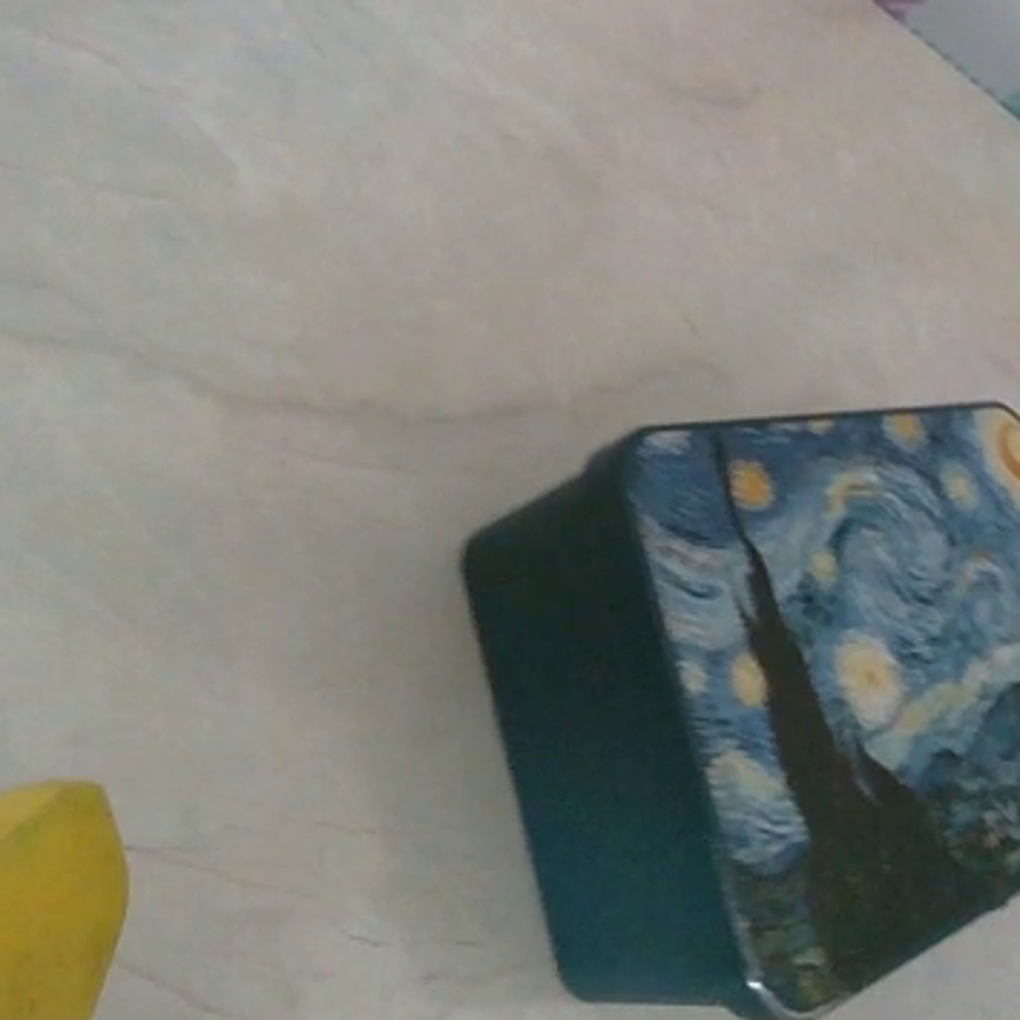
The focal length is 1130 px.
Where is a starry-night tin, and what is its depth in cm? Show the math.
Position in the image: (814, 711)
Opposite edges: (745, 423), (879, 976)
Apparent size = sqrt((879 - 745)**2 + (976 - 423)**2) = 569 px
True size ~ 12.7 cm
Distance = focal length * true size / apparent size = 1130 * 12.7 / 569 = 25.2 cm
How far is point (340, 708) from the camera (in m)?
0.268
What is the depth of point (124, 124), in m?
0.289
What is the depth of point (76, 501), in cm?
24.8
